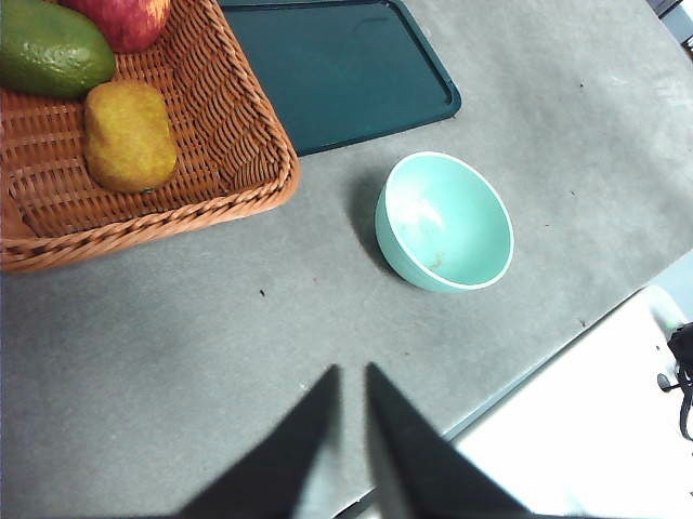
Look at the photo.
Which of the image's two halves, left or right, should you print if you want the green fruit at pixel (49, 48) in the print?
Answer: Left
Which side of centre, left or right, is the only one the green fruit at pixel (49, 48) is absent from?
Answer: Right
